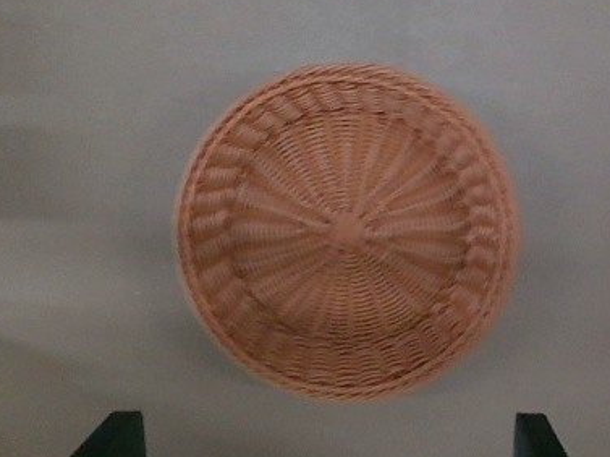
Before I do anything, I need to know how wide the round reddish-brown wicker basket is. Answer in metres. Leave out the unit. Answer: 0.287
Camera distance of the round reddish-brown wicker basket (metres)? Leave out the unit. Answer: 0.572
